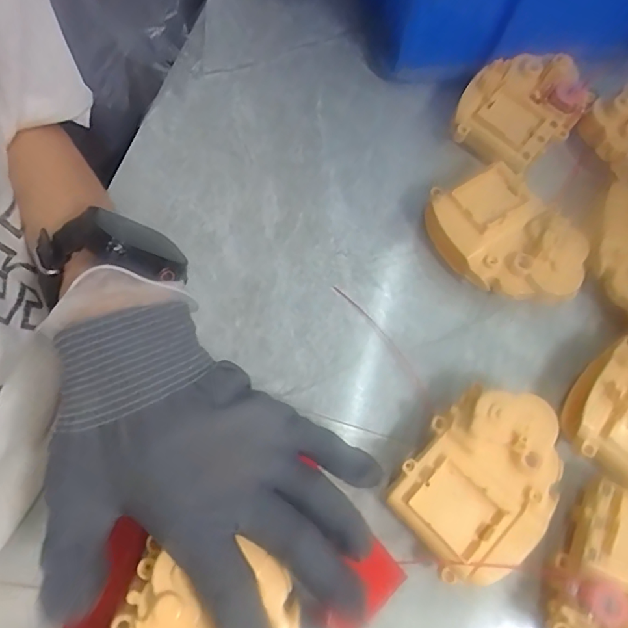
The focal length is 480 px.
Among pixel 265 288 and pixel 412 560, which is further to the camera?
pixel 265 288

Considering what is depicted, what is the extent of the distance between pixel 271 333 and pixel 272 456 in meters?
0.11

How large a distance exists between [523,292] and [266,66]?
10.06 inches

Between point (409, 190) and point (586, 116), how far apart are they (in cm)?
13.9

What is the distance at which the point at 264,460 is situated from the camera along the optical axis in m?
0.21

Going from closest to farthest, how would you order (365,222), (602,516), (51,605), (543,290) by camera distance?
(51,605) < (602,516) < (543,290) < (365,222)

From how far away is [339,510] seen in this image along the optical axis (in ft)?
0.71

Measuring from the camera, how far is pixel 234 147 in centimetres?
35.1

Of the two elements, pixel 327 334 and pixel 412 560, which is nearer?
pixel 412 560

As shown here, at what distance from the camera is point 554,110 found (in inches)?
13.44

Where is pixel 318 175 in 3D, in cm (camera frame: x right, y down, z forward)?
(0.3, -9.9, 34.6)

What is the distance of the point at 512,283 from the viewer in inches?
11.67

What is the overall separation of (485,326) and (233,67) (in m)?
0.27

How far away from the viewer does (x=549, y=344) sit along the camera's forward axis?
31.7cm

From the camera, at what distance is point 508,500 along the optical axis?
0.836 feet

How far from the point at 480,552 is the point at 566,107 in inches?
11.66

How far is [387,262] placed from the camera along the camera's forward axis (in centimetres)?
32.7

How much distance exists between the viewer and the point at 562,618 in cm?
23.9

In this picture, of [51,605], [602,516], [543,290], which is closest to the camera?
[51,605]

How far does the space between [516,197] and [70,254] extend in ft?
0.86

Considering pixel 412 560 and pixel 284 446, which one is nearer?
pixel 284 446

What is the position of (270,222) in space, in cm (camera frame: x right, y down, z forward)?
(-3.0, -6.3, 33.2)

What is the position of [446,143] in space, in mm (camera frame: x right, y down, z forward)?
(98, -126, 357)
